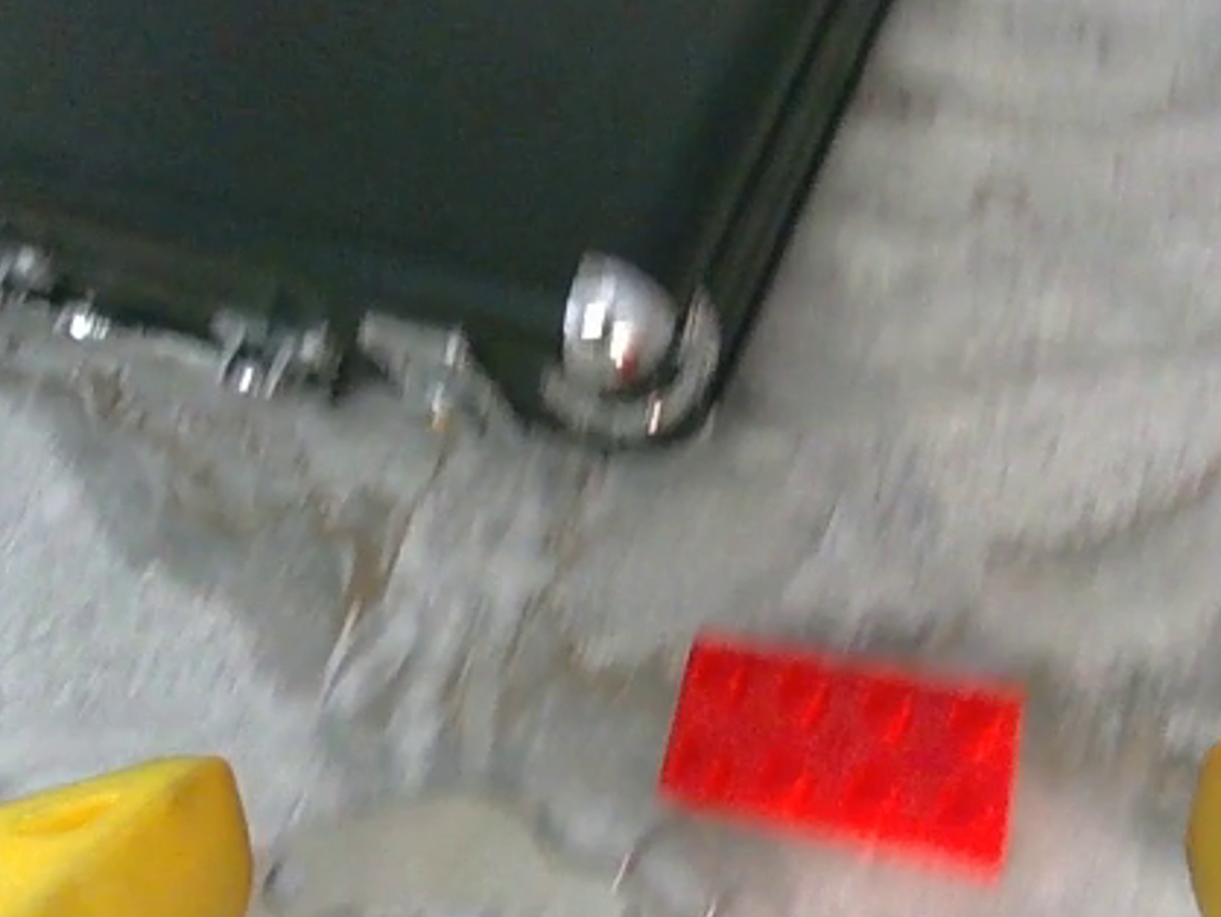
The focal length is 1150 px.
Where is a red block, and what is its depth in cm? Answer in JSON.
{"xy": [851, 751], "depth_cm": 20.7}
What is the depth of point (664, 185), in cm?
21.9
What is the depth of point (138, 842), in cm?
7.9
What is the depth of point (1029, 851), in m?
0.211
